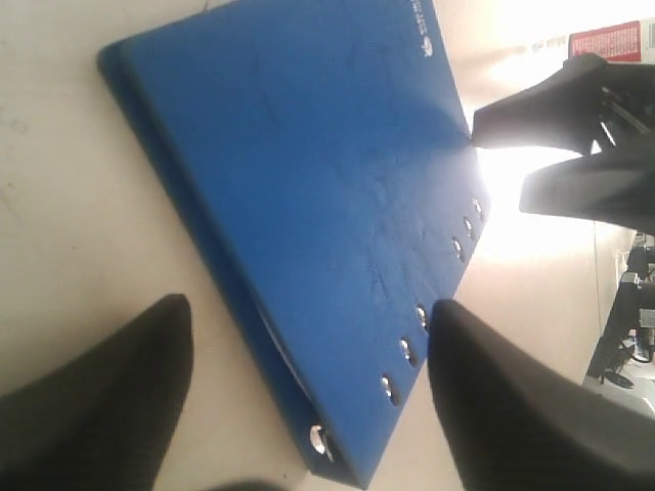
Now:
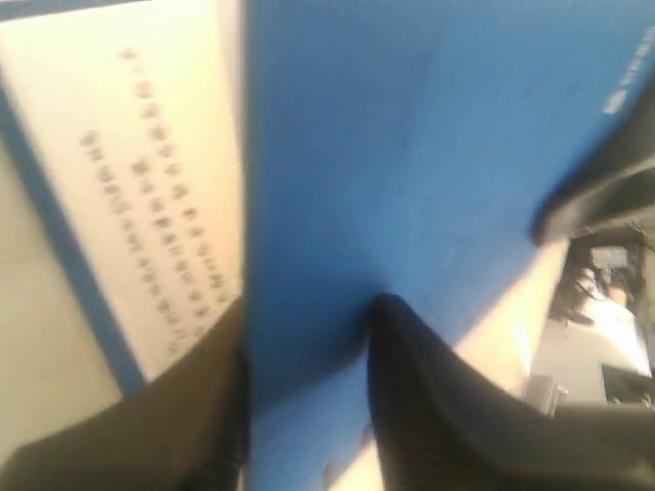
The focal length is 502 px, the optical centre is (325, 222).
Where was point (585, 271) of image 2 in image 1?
[630, 331]
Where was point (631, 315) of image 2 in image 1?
out of view
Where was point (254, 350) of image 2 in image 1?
on the gripper
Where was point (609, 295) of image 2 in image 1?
[650, 357]
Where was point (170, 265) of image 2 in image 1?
hidden
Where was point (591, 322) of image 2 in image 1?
[629, 384]
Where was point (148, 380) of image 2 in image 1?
hidden
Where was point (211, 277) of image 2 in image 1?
hidden
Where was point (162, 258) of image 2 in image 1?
hidden
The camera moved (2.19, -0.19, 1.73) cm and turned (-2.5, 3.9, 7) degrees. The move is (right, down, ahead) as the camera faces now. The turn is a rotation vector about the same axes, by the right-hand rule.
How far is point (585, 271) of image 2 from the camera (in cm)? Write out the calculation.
Match in image 1: (630, 331)
Lens distortion: small
With the camera's turn undone = (630, 331) rotated by (2.5, -3.9, -7) degrees = (592, 270)
Shift in x = 592 - 585 = 7 px, too small to triangulate
Depth ~ 109.6 cm
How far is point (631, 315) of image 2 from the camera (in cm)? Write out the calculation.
Match in image 1: out of view, so can't triangulate
Depth ~ 123.9 cm
